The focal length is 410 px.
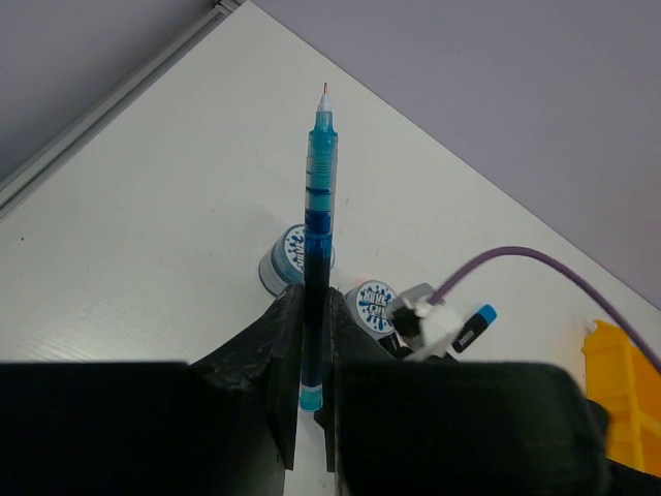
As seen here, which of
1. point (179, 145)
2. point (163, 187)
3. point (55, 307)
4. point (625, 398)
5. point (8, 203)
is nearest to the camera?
point (55, 307)

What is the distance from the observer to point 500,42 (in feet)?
1.998

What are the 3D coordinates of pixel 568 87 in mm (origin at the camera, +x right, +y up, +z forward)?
(371, 256, 626)

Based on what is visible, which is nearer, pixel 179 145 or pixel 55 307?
pixel 55 307

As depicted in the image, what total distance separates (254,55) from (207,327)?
43.4 cm

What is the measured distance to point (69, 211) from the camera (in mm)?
400

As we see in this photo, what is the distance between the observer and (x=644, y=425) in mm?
580

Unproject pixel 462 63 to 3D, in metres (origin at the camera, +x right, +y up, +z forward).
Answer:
(0.212, 0.303, 0.649)

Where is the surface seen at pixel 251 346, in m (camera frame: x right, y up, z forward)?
(-0.017, -0.021, 0.089)

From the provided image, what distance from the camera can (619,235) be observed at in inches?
31.78

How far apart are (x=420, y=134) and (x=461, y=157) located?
0.097 m

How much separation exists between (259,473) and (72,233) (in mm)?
409

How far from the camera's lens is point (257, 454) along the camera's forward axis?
61mm

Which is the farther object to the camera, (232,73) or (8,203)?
(232,73)

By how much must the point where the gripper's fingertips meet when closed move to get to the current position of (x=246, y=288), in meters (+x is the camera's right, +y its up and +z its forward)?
(-0.089, -0.025, 0.307)

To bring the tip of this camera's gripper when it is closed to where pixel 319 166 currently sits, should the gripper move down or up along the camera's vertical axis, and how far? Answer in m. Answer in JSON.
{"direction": "up", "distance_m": 0.043}

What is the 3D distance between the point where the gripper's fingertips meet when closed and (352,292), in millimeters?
300

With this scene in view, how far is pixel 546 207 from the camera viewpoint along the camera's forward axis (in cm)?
80.8

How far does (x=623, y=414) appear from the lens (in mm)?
595

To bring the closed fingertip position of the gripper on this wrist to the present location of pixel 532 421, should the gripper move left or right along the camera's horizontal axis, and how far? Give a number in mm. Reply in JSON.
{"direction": "right", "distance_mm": 22}

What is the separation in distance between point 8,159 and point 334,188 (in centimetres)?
42.5

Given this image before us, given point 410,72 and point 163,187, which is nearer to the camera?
point 163,187

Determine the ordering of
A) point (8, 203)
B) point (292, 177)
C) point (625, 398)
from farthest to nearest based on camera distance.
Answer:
point (625, 398), point (292, 177), point (8, 203)

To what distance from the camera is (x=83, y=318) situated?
1.204 ft

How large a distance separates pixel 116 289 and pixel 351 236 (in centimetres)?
30.0

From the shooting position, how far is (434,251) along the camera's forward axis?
63.4cm

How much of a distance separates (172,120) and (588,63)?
0.595 m
